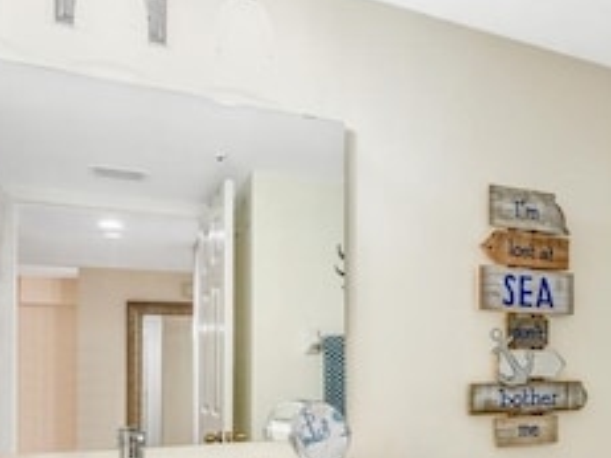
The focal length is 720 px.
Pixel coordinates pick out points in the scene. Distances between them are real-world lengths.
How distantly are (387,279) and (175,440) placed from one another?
25.8 inches

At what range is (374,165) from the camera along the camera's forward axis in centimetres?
200

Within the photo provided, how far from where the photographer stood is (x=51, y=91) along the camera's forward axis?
1832 millimetres

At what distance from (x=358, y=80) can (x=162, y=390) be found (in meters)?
0.92

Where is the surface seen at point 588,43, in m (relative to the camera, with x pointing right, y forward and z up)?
(0.85, 2.14, 0.56)

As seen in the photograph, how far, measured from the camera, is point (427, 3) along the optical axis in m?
2.04

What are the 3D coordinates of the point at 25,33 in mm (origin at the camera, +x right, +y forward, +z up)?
(-546, 1825, 389)

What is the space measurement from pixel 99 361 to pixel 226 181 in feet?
1.69

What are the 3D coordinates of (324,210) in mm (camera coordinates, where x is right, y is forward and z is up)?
(61, 1952, 41)

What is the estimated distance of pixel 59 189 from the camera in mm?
1855

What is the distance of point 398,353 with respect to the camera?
76.2 inches

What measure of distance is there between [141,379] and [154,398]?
51 mm

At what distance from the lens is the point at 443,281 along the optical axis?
2008 mm

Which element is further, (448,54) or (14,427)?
(448,54)

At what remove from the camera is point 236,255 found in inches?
75.7

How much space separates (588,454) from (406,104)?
118cm

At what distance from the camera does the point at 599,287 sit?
7.07 feet

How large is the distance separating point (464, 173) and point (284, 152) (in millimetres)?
502

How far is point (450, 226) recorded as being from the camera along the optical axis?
2.03 meters

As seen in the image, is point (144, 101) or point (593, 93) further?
point (593, 93)
